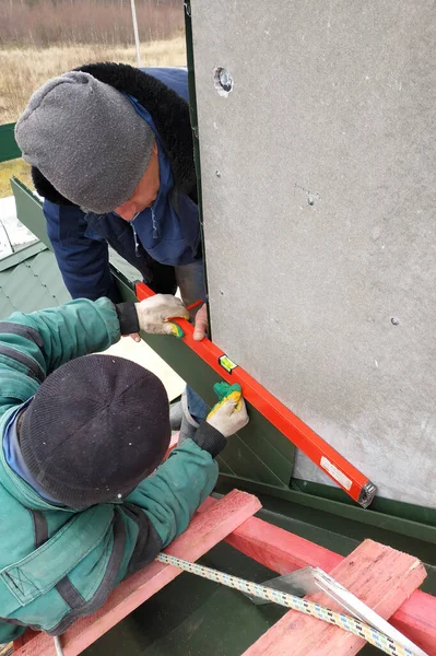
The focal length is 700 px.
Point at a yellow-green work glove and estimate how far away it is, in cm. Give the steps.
Location: (228, 410)
Opposite edges: (227, 436), (228, 384)
Span in the image = sqrt((228 - 227)^2 + (436 - 384)^2) = 52 px
Actual span ≈ 10.7 cm
Distance from the camera = focal length * actual span / span in the image = 700 * 10.7 / 52 = 144.0 cm
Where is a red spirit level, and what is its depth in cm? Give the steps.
Location: (278, 413)
Opposite edges: (136, 287), (372, 499)
Span in the image = sqrt((372 - 136)^2 + (499 - 287)^2) = 317 px
Actual span ≈ 57.9 cm
Distance from the camera = focal length * actual span / span in the image = 700 * 57.9 / 317 = 127.9 cm
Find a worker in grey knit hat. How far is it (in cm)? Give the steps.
Location: (120, 182)
Opposite edges: (84, 67), (192, 431)
Span in the image = sqrt((192 - 84)^2 + (431 - 67)^2) = 380 px
Actual span ≈ 68.2 cm
Distance from the camera = focal length * actual span / span in the image = 700 * 68.2 / 380 = 125.6 cm
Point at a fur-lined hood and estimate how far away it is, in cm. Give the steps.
Location: (163, 120)
Opposite edges: (32, 168), (189, 120)
Span in the image = sqrt((189 - 32)^2 + (168 - 120)^2) = 164 px
Actual span ≈ 29.2 cm
Distance from the camera = focal length * actual span / span in the image = 700 * 29.2 / 164 = 124.6 cm
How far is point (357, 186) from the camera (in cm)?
93.2
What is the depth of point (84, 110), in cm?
116.1
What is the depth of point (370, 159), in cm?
90.3
